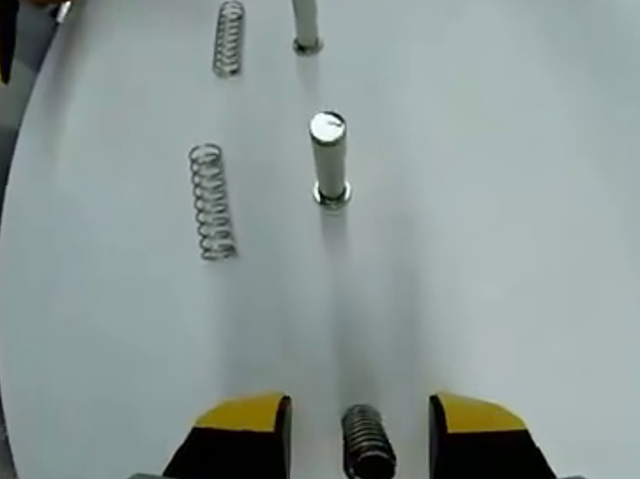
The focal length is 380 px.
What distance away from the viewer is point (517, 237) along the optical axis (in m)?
0.159

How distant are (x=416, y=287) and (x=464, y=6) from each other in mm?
187

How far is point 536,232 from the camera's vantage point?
0.521ft

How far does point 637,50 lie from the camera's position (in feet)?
0.628

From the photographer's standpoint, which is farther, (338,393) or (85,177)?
(85,177)

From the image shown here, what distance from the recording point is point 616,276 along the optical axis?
151 millimetres

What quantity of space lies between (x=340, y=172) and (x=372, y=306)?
2.28 inches

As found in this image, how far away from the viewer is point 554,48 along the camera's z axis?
0.189 meters

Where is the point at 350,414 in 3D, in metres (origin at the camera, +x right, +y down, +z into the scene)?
(0.011, 0.069, 0.136)

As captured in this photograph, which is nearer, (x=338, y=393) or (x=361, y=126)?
(x=338, y=393)

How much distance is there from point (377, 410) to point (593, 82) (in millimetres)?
237

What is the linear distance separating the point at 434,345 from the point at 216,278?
0.098 meters

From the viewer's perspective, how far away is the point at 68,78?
201mm

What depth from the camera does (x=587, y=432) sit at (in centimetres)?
13.2

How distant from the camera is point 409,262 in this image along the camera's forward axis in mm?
159

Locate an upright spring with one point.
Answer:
[368, 448]

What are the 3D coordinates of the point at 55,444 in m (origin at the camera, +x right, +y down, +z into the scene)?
(-0.146, 0.110, 0.142)
